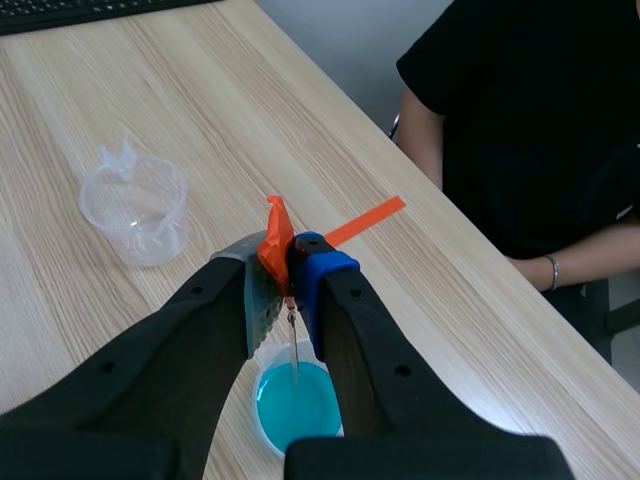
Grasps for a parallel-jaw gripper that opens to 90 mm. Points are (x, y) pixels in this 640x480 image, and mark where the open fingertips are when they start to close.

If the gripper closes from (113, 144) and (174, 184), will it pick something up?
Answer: No

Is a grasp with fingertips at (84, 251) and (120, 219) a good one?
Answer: Yes

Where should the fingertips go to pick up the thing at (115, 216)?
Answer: [[76, 225], [143, 205]]

